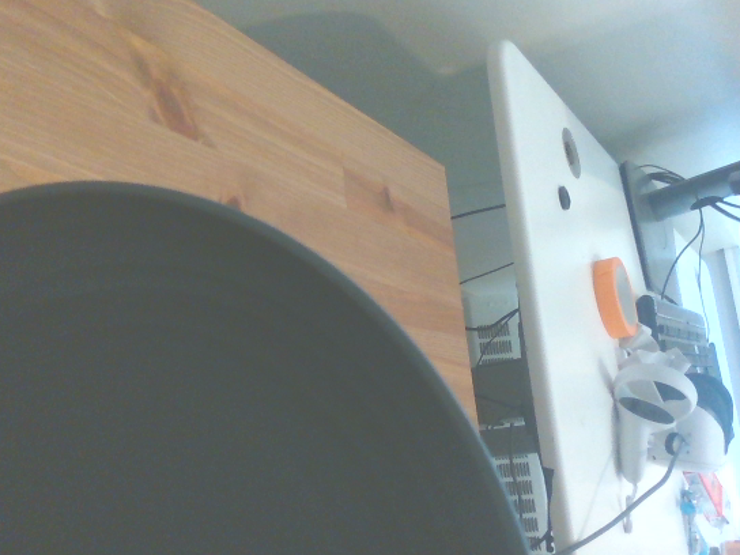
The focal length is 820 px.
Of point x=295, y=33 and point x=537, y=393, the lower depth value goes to point x=537, y=393.
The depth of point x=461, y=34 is 107.8 centimetres.
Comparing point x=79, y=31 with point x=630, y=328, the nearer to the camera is point x=79, y=31.
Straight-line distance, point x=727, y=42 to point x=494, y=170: 46.1 centimetres.
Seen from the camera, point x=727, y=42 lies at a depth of 115.9 centimetres.
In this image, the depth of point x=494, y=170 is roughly 151.3 centimetres.
